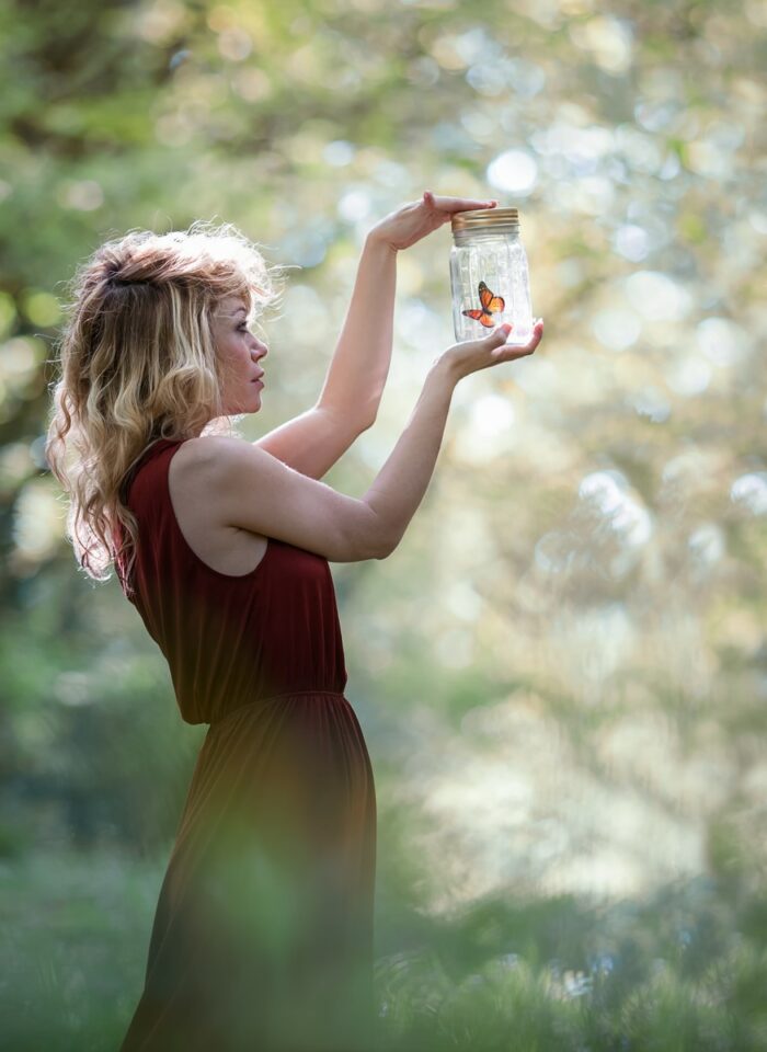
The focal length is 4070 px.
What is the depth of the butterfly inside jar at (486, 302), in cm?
523.3
